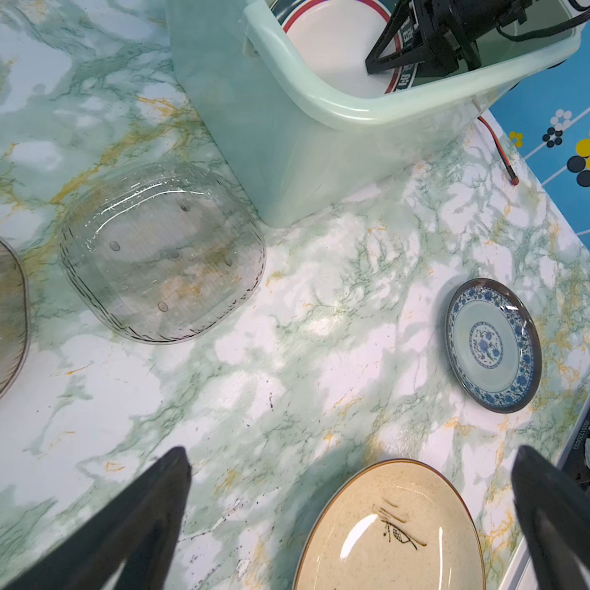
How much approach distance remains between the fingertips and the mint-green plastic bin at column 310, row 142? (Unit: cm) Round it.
16 centimeters
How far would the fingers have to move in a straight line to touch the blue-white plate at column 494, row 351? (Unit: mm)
378 millimeters
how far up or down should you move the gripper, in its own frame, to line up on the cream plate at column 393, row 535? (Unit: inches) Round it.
down 10 inches
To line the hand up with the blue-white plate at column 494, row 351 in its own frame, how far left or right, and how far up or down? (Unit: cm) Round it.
right 19 centimeters; down 18 centimeters
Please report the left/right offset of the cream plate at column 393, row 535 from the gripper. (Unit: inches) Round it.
right 2 inches
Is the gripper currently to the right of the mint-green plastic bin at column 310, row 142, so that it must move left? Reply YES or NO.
YES
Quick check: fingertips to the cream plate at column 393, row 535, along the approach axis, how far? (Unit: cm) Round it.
11 centimeters
